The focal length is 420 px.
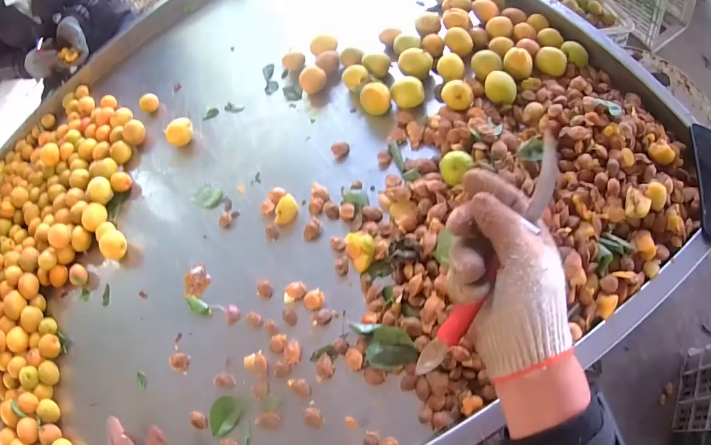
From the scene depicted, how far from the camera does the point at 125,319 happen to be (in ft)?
1.79

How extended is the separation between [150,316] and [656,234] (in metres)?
0.67

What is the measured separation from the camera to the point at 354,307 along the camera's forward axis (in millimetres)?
485

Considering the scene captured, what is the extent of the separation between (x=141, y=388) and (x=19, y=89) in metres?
2.55

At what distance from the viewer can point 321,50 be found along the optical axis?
2.139ft

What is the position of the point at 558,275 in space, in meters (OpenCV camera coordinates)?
(0.138, 0.030, 0.262)

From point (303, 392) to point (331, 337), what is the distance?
0.07 m

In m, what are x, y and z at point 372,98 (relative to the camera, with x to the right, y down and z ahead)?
(0.027, -0.170, 0.564)

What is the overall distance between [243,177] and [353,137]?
17.1 cm

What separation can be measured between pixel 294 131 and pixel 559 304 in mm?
469

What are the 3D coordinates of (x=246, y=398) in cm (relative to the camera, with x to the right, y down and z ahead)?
(-12.5, 20.5, 45.4)

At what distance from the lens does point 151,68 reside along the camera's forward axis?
896 mm

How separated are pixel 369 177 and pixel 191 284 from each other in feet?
0.92

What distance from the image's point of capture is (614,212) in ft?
1.36

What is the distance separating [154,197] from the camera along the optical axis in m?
0.64

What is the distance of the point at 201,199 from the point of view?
611 millimetres

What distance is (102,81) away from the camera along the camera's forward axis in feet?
2.88

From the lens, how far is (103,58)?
85.4 cm
